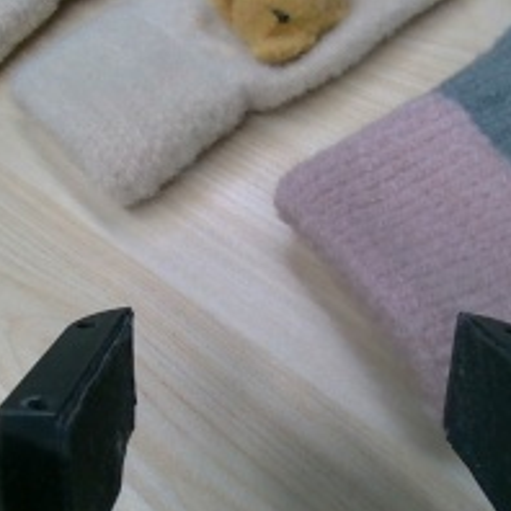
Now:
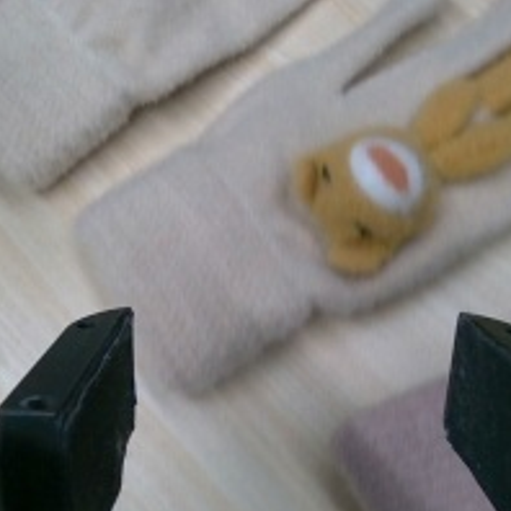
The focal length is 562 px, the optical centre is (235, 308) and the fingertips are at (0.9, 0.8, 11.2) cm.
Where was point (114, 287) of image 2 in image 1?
[47, 114]
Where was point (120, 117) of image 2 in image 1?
[47, 1]
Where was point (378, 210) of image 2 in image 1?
out of view
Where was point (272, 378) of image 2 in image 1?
[215, 182]
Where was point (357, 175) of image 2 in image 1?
out of view
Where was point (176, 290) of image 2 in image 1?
[107, 101]
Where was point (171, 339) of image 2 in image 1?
[107, 142]
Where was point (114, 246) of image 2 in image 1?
[45, 85]
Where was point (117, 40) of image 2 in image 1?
out of view
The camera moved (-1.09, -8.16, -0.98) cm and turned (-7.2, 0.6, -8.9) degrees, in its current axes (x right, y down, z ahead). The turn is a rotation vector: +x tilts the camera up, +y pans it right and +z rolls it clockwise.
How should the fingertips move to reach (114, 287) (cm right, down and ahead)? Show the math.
Same point in image 1: (47, 114)
Lens distortion: small
With the camera's turn undone = (47, 114) rotated by (7.2, -0.6, 8.9) degrees = (69, 1)
Shift in y = 1 - 287 = -286 px
Pixels from centre = 1 - 308 = -307 px
Depth = (focal length * move down - pixels from centre * move ahead) / shift = (562 * (-8.16) - (-307) * (-0.98)) / (-286) = (-4585.92 - 300.86) / (-286) = -4886.78 / (-286) = 17.1 cm
Right of the camera = (x - centre x) * depth / focal length = (114 - 235) * 17.1 / 562 = -3.7 cm
Down from the camera = (y - centre y) * depth / focal length = (287 - 308) * 17.1 / 562 = -0.6 cm
Offset = (right, down, depth) - fingertips = (-3.7, -0.6, 17.1) - (0.9, 0.8, 11.2) = (-4.6, -1.4, 5.9) cm
Between the fingers? no
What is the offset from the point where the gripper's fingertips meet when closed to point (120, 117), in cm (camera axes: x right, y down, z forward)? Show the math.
Same point in image 1: (47, 1)
Lens distortion: small
With the camera's turn undone = (47, 1) rotated by (7.2, -0.6, 8.9) degrees = (84, -128)
Shift in y = -128 - 117 = -245 px
Pixels from centre = -128 - 308 = -436 px
Depth = (focal length * move down - pixels from centre * move ahead) / shift = (562 * (-8.16) - (-436) * (-0.98)) / (-245) = (-4585.92 - 427.28) / (-245) = -5013.2 / (-245) = 20.5 cm
Right of the camera = (x - centre x) * depth / focal length = (120 - 235) * 20.5 / 562 = -4.2 cm
Down from the camera = (y - centre y) * depth / focal length = (117 - 308) * 20.5 / 562 = -7.0 cm
Offset = (right, down, depth) - fingertips = (-4.2, -7.0, 20.5) - (0.9, 0.8, 11.2) = (-5.1, -7.8, 9.3) cm
Between the fingers? no
